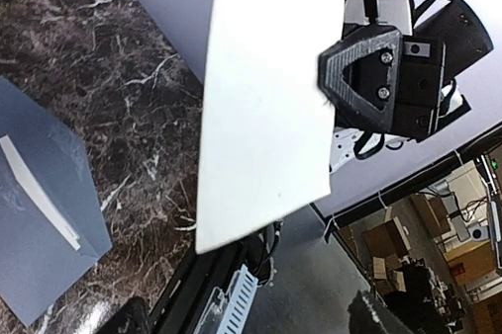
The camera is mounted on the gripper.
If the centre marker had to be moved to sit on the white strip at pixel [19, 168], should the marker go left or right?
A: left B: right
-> A
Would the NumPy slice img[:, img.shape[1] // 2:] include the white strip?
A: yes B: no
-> B
